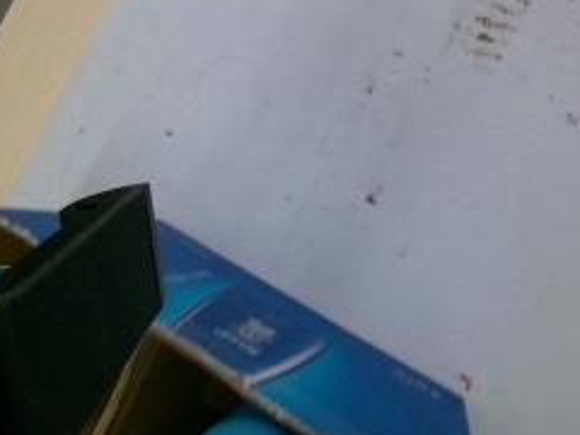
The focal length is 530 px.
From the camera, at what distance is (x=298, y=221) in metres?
0.369

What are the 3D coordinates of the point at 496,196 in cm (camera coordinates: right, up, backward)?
(13.8, 1.4, -33.6)

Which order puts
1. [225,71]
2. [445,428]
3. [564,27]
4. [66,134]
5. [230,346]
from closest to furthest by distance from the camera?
1. [230,346]
2. [445,428]
3. [564,27]
4. [225,71]
5. [66,134]

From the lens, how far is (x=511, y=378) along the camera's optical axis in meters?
0.330

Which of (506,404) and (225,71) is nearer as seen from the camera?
(506,404)

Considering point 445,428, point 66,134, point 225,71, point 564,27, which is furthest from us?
point 66,134

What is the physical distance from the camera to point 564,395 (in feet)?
1.056

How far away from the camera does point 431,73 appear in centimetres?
34.8

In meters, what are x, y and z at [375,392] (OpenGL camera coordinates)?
(0.045, -0.090, -0.272)

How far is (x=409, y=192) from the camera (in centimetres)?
35.0

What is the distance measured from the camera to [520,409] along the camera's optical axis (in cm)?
32.8

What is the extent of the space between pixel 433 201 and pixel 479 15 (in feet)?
0.436

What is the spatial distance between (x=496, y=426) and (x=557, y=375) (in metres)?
0.051

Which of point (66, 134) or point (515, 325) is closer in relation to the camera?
point (515, 325)

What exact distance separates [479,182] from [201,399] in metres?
0.234

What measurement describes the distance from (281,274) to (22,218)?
16.9 centimetres

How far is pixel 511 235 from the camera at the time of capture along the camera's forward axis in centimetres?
33.3

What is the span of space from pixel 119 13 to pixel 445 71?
247mm

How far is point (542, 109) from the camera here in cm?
32.9

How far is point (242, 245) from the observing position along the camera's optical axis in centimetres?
37.8

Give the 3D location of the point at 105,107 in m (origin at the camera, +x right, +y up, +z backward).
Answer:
(-0.135, 0.082, -0.407)

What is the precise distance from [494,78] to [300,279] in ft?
0.626

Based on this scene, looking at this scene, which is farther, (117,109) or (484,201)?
(117,109)
